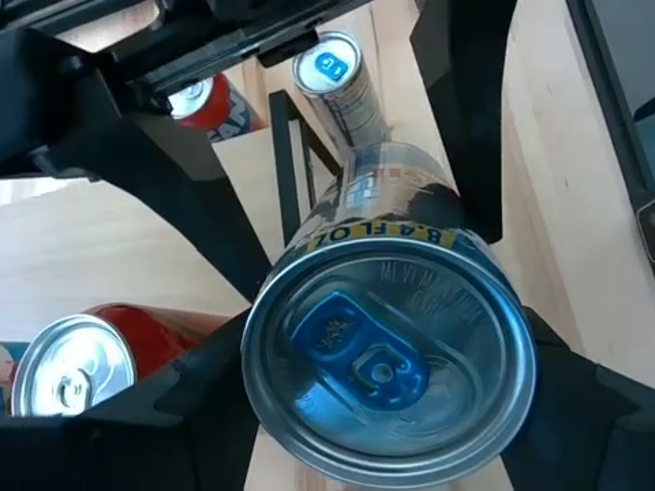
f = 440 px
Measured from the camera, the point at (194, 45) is 5 inches away.
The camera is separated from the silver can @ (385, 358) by 3 inches.
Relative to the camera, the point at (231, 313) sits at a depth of 11 inches.
